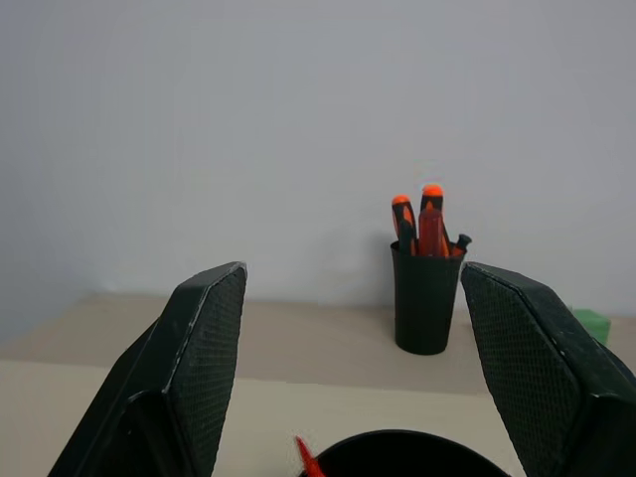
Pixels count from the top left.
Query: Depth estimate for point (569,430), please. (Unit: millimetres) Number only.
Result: 60
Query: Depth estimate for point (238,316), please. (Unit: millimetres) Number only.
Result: 97
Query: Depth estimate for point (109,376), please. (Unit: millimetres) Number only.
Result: 62
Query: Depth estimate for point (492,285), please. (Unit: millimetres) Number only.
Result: 85
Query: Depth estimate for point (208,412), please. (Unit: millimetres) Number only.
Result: 71
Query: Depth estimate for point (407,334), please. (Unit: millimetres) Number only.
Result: 450
